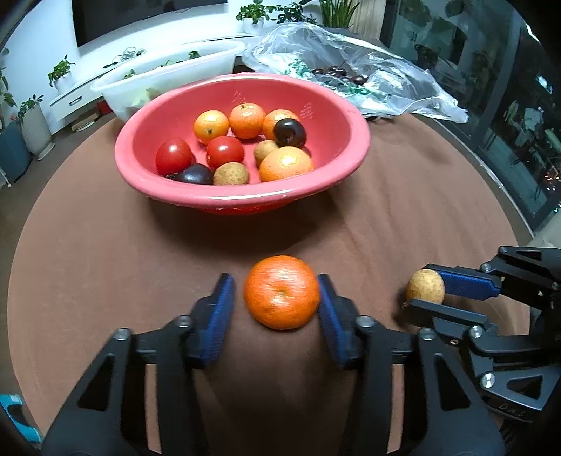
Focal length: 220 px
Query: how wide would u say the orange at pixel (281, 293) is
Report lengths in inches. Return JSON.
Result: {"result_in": 1.7}
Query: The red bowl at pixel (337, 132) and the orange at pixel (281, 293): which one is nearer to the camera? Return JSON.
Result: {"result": "orange"}
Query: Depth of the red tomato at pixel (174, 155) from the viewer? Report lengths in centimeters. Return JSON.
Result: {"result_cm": 16.2}
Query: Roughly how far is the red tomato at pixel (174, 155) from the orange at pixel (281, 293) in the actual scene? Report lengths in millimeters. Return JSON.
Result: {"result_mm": 138}
